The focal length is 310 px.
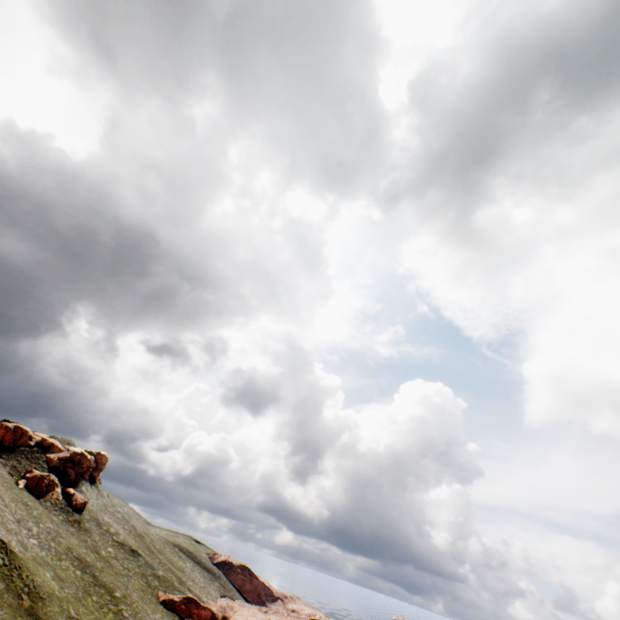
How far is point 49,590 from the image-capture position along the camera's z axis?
3522 centimetres

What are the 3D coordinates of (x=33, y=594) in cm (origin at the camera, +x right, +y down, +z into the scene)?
(-2919, 3001, 3272)

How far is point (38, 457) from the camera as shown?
65188 millimetres

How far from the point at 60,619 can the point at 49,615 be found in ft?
5.27

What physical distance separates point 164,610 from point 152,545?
28060mm

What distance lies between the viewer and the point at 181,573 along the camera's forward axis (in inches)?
3007

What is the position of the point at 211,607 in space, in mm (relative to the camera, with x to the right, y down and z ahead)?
(-20657, 62581, 65125)

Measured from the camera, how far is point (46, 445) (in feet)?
226

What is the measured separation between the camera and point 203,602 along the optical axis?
232 feet

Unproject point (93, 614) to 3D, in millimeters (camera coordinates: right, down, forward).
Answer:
(-27741, 39036, 39719)

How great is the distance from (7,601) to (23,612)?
198cm

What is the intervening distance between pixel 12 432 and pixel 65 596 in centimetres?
4322

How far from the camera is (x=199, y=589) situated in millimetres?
75188

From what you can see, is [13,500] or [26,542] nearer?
[26,542]

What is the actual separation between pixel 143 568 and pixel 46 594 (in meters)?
37.1

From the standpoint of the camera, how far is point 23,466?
6122 cm

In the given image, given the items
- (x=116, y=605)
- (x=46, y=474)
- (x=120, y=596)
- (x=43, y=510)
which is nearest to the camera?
(x=116, y=605)

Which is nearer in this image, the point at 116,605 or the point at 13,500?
the point at 116,605

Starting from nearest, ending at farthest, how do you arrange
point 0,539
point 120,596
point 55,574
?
point 0,539
point 55,574
point 120,596

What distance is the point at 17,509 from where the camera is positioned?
159 ft

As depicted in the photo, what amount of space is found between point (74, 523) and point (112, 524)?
45.5ft

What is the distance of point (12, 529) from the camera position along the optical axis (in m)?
40.6

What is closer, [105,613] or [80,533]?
[105,613]
